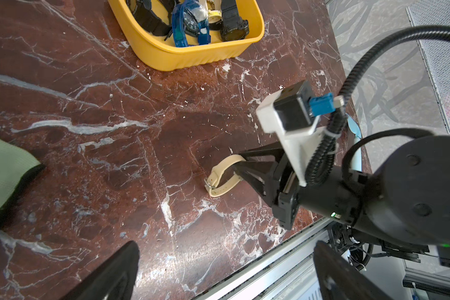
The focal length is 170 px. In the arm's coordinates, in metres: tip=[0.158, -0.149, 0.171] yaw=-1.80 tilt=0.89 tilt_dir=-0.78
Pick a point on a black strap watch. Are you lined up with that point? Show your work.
Black strap watch: at (234, 31)
Spot straight below the gripper: (160, 221)
Error right in the picture ≈ 0.089 m
Error up in the picture ≈ 0.300 m
Picture right, in the arm's axes = (cos(yaw), sin(yaw)) = (cos(-1.80), sin(-1.80)) = (-0.227, -0.974)
Picture up, in the arm's axes = (-sin(yaw), cos(yaw)) = (0.974, -0.227)
Move = error right × picture right + error up × picture up = 0.089 × (-0.227, -0.974) + 0.300 × (0.974, -0.227) = (0.272, -0.155) m
Target = tip + move = (0.158, -0.149) + (0.272, -0.155) = (0.430, -0.304) m
Length of the move = √(0.272² + (-0.155)²) = 0.313 m
Lined up (within 0.02 m)? 0.313 ≥ 0.02, so no
